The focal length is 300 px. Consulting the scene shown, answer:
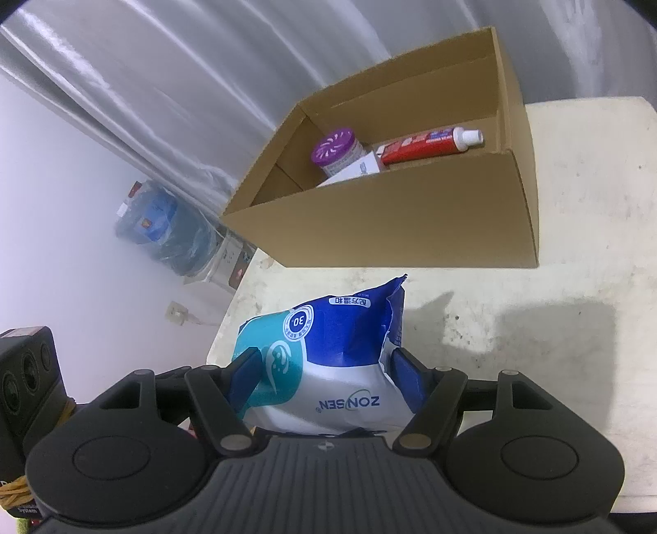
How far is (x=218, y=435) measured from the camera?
2.16 inches

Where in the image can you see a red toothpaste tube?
[427, 143]

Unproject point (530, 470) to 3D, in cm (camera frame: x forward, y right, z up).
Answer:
(3.7, 3.9, -3.8)

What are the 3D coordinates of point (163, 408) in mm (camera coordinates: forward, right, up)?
(71, -48, -40)

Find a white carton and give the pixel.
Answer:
(352, 170)

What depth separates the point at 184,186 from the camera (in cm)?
86.3

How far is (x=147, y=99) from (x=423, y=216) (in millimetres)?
791

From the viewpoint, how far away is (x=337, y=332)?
11.0 centimetres

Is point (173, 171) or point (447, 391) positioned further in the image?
point (173, 171)

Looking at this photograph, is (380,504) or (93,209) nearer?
(380,504)

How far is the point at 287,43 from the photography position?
44.2 centimetres

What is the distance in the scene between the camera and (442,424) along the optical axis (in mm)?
59

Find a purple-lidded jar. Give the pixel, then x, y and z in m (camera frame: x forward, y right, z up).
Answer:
(335, 151), at (0.354, 0.011, 0.152)

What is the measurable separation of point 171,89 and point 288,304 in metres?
0.619

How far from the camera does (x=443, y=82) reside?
0.280 metres

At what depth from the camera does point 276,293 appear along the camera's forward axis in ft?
1.212

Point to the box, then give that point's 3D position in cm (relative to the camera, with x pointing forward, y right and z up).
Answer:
(410, 214), at (19.4, 5.7, 4.0)

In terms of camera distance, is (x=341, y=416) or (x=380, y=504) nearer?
(x=380, y=504)

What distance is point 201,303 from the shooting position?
1182 mm

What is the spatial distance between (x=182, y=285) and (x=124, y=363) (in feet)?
1.326

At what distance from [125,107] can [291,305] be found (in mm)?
808
